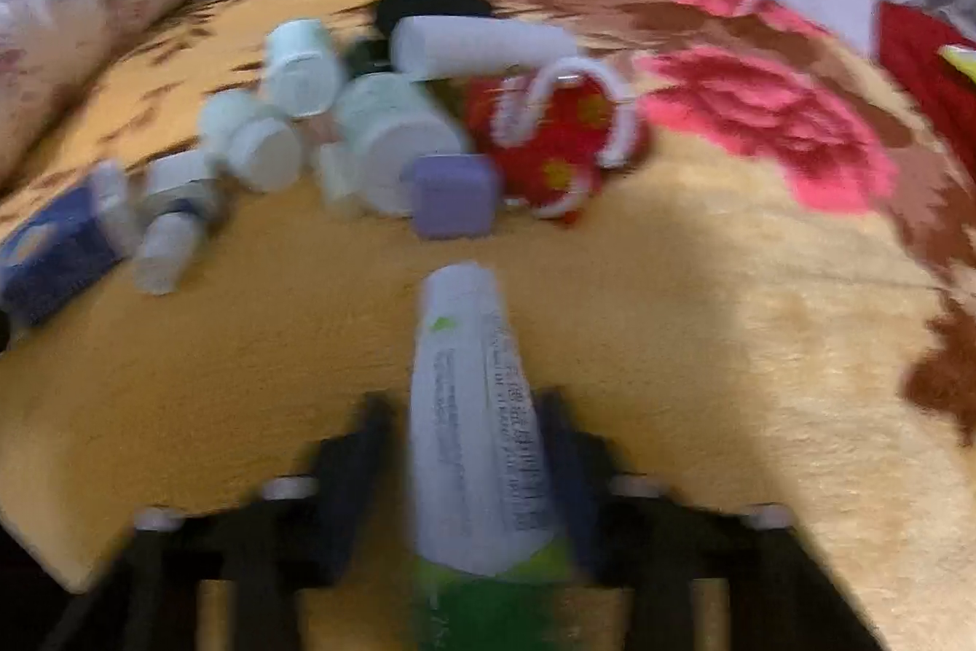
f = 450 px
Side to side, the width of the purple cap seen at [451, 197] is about 3 centimeters.
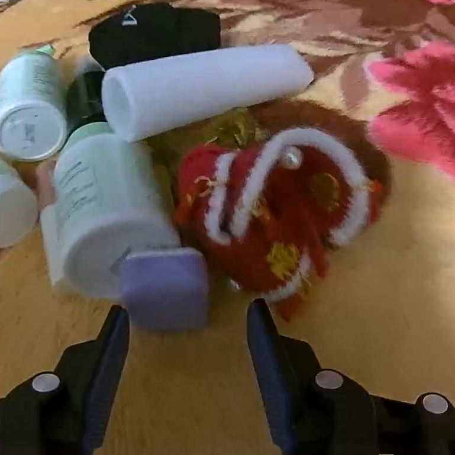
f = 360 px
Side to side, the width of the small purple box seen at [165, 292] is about 3 centimeters.
